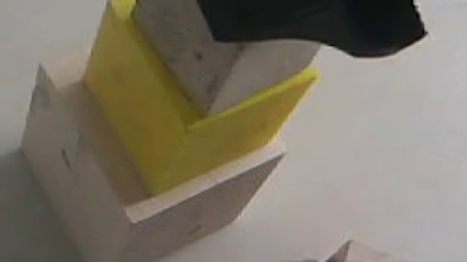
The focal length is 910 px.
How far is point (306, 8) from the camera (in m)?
0.25
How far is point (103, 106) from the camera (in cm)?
37.4
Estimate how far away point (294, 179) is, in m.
0.49
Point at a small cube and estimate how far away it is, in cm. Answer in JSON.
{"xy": [123, 227], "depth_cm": 37.0}
